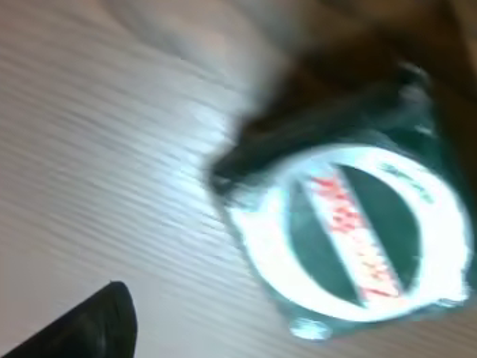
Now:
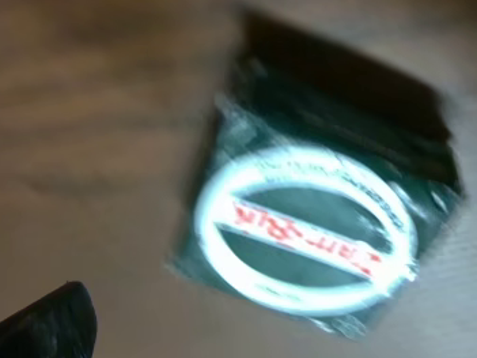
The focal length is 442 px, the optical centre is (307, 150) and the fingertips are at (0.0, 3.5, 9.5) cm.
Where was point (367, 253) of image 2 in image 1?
[388, 286]
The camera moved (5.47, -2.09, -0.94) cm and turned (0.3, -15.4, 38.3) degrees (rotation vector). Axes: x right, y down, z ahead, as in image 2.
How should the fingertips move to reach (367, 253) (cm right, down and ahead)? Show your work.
Match in image 1: (388, 286)
Lens distortion: small
Without the rotation = (388, 286) rotated by (-0.3, 15.4, -38.3) degrees = (591, 174)
Parallax in x = 591 - 367 = 224 px
Pixels from centre = 591 - 307 = 284 px
Depth = (focal length × move right - pixels from centre × move ahead) / parallax = (442 × 5.47 - 284 × (-0.94)) / 224 = (2417.74 - (-266.96)) / 224 = 2684.7 / 224 = 12.0 cm
Right of the camera = (x - centre x) × depth / focal length = (367 - 307) × 12.0 / 442 = 1.6 cm
Down from the camera = (y - centre y) × depth / focal length = (253 - 150) × 12.0 / 442 = 2.8 cm
From the fingertips = (right, down, depth) - fingertips = (1.6, 2.8, 12.0) - (0.0, 3.5, 9.5) = (1.6, -0.7, 2.5) cm
Would closing now pinch that exact spot? no
